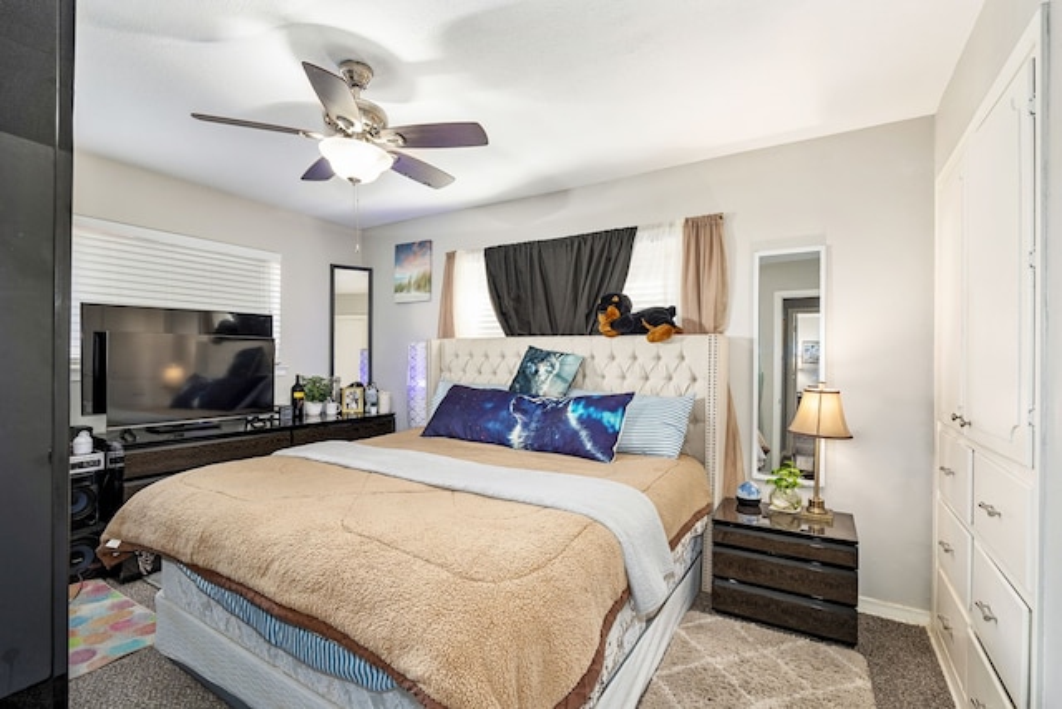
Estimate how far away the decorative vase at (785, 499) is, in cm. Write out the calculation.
Edge pixels: (769, 500), (802, 500)
Physical size ≈ 17.6 cm
Size in pixels = 802 - 769 = 33 px
Focal length ≈ 500 px
Depth = focal length × physical size / size in pixels = 500 × 17.6 / 33 = 266.7 cm
